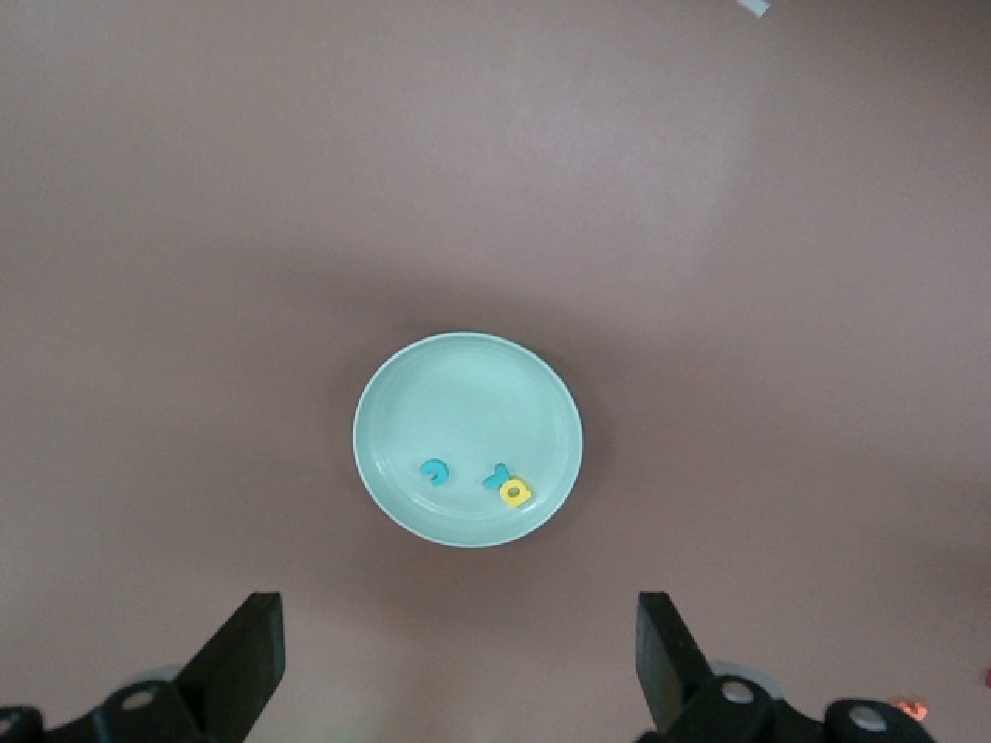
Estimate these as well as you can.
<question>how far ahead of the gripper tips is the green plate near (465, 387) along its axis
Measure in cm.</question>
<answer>Approximately 36.6 centimetres.</answer>
